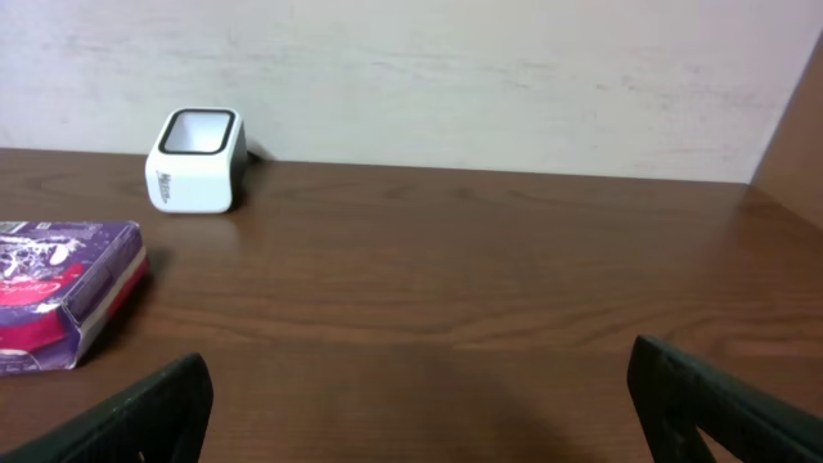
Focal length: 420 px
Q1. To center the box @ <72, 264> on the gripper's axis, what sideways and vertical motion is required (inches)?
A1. left by 9.3 in, down by 2.8 in

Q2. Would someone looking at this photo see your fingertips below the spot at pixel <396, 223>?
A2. yes

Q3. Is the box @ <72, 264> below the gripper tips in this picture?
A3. no

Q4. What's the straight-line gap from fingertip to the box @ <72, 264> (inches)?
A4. 12.0 in

